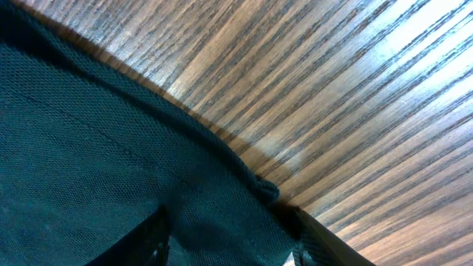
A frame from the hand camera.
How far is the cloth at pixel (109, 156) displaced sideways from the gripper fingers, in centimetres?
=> 4.1 to the left
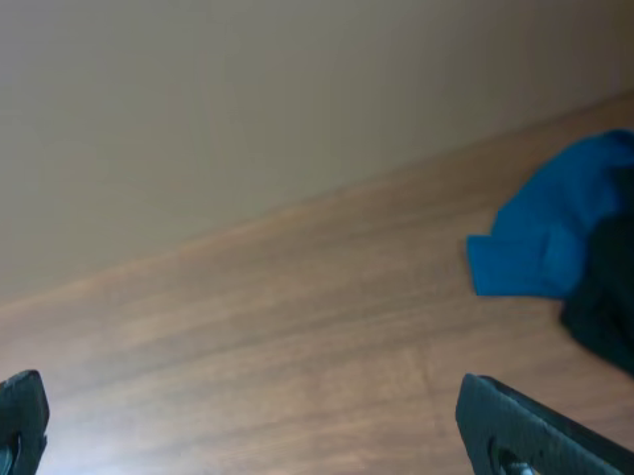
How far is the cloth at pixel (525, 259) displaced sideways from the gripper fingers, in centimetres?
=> 26.9 to the right
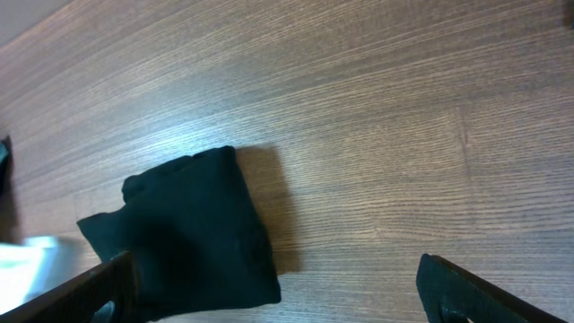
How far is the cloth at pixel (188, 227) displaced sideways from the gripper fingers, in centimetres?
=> 9.3 to the left
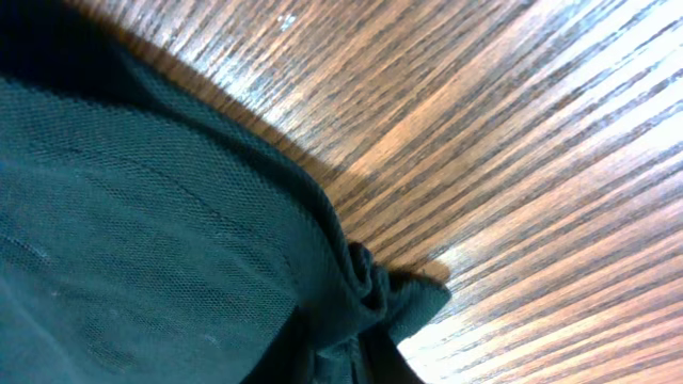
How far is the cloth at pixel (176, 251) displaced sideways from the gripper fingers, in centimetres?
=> 4.1 to the left
